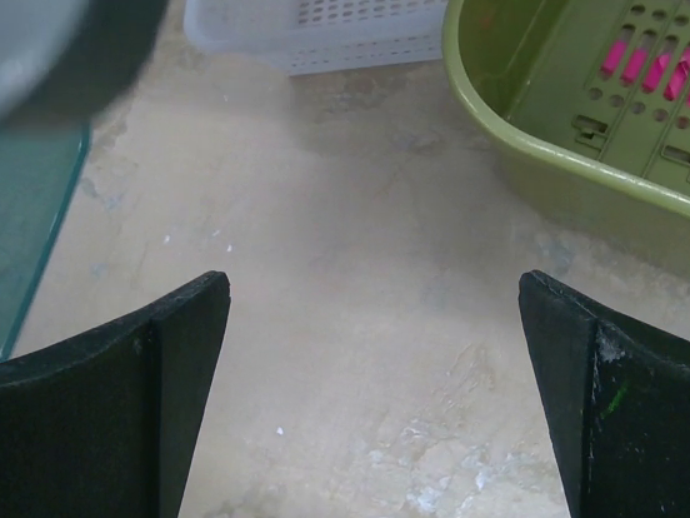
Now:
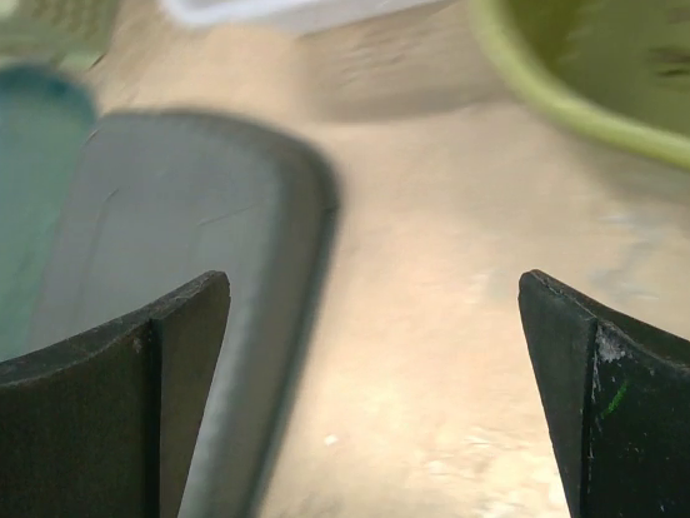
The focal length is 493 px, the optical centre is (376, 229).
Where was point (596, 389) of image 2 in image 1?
on the gripper
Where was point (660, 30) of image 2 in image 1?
[579, 103]
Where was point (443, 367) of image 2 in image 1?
[389, 365]
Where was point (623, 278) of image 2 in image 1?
hidden
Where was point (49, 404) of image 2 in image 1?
on the gripper
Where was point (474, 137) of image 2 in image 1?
[431, 172]
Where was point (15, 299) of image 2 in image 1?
out of view
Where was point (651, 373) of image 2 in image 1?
on the gripper
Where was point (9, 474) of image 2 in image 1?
on the gripper
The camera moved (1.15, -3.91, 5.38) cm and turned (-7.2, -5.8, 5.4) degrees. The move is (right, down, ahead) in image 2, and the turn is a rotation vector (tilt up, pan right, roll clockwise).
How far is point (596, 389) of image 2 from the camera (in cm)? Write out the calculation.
Same point in image 1: it moves with the camera, so can't triangulate
Depth ≈ 9.8 cm
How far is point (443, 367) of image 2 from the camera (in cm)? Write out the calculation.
Same point in image 1: (389, 365)
Lens distortion: small
Without the rotation = (389, 365) rotated by (7.2, 5.8, -5.4) degrees = (448, 297)
Parallax in y = 297 - 367 = -70 px
Pixels from centre = 297 - 229 = 68 px
Depth = (focal length × move down - pixels from centre × move ahead) / parallax = (493 × (-3.91) - 68 × 5.38) / (-70) = (-1927.63 - 365.84) / (-70) = -2293.47 / (-70) = 32.8 cm
